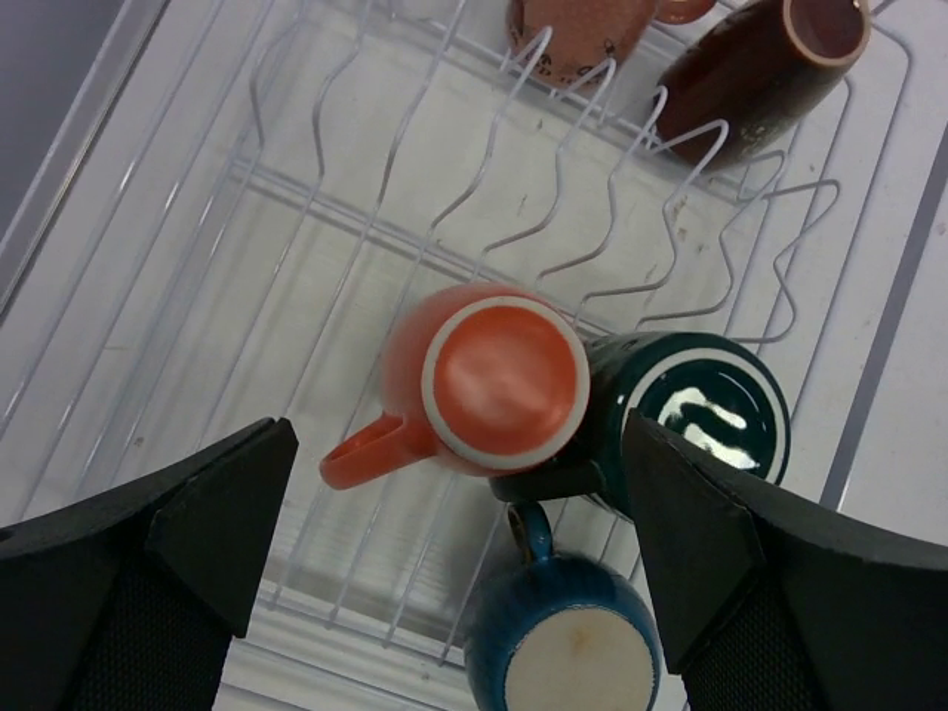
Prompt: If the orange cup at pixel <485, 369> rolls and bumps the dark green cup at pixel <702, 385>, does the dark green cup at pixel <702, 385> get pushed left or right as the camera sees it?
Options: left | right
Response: right

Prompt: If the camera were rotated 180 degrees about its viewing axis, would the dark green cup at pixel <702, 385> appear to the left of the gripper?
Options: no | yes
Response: yes

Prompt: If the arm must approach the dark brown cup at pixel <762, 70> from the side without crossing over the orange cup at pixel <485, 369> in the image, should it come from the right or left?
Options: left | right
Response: right

